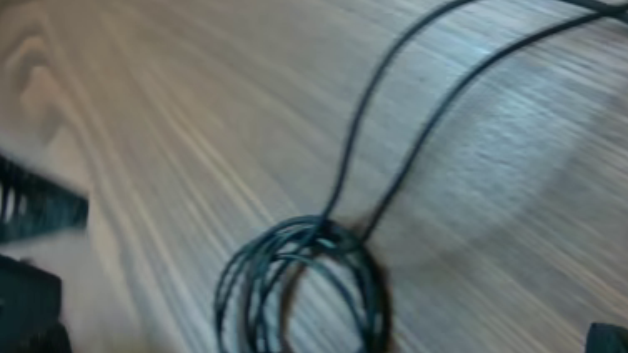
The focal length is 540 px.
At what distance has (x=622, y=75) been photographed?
0.198 m

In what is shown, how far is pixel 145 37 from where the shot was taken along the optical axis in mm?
447

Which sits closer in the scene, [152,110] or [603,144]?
[603,144]

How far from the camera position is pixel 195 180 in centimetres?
36.1

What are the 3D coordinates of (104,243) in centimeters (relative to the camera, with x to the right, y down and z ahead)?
(-16.0, 5.1, 42.2)

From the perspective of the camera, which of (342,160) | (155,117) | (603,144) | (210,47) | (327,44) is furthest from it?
(155,117)

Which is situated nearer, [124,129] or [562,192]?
[562,192]

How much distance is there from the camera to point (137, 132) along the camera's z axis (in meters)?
0.425

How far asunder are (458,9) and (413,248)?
0.115 m

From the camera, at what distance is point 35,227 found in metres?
0.229

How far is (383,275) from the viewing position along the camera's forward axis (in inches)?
9.91

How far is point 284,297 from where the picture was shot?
0.290 m

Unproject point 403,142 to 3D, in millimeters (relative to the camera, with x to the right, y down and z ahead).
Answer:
(44, -17, 258)

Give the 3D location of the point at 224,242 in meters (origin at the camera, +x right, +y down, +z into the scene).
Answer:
(-0.054, 0.039, 0.331)

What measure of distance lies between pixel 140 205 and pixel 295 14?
181 mm

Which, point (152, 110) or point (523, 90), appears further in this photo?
point (152, 110)

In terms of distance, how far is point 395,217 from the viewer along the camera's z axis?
0.832 feet

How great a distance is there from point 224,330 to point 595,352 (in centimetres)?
24.8

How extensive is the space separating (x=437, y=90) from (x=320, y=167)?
7.6 centimetres

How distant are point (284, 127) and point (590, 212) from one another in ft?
0.572

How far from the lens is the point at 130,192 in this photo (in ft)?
1.352

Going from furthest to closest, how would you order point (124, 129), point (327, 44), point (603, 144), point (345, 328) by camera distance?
1. point (124, 129)
2. point (327, 44)
3. point (345, 328)
4. point (603, 144)

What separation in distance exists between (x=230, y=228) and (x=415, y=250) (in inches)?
5.05
